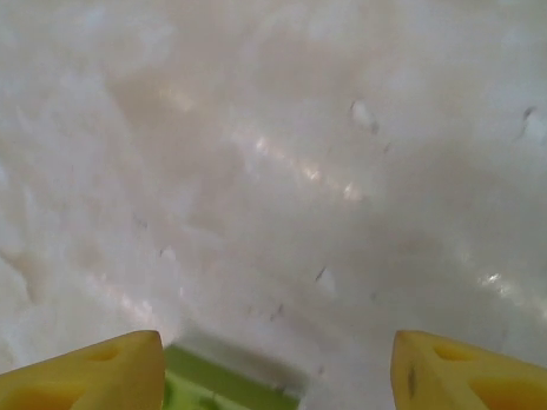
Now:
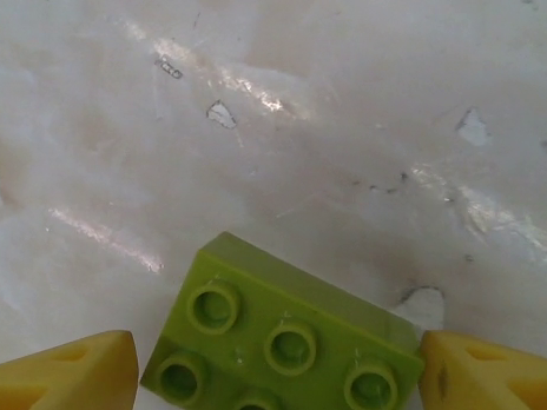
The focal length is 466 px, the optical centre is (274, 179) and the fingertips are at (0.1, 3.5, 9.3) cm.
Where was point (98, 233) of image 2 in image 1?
[86, 327]
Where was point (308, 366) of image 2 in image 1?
out of view
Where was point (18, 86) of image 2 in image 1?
[48, 222]
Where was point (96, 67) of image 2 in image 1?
[96, 216]
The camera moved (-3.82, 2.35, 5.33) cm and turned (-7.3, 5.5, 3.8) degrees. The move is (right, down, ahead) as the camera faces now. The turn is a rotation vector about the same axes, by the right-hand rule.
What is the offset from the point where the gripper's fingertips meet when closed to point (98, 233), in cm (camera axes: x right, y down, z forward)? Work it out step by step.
Same point in image 1: (86, 327)
Lens distortion: small
Corrected for the turn = (86, 327) rotated by (7.3, -5.5, -3.8) degrees = (48, 282)
Shift in x = 48 - 98 = -50 px
Pixels from centre = 48 - 274 = -226 px
Depth = (focal length * move right - pixels from centre * move ahead) / shift = (466 * (-3.82) - (-226) * 5.33) / (-50) = (-1780.12 - (-1204.58)) / (-50) = -575.54 / (-50) = 11.5 cm
Right of the camera = (x - centre x) * depth / focal length = (98 - 274) * 11.5 / 466 = -4.3 cm
Down from the camera = (y - centre y) * depth / focal length = (233 - 179) * 11.5 / 466 = 1.3 cm
Offset = (right, down, depth) - fingertips = (-4.3, 1.3, 11.5) - (0.1, 3.5, 9.3) = (-4.4, -2.2, 2.2) cm
Would the fingertips close on that exact spot? no
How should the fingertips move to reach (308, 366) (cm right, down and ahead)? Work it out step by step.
Same point in image 1: out of view, so can't triangulate
Depth by eye ≈ 8.2 cm
Right of the camera = (x - centre x) * depth / focal length = (308 - 274) * 8.2 / 466 = 0.6 cm
Down from the camera = (y - centre y) * depth / focal length = (366 - 179) * 8.2 / 466 = 3.3 cm
Offset = (right, down, depth) - fingertips = (0.6, 3.3, 8.2) - (0.1, 3.5, 9.3) = (0.5, -0.2, -1.1) cm
Would the fingertips close on that exact spot? yes
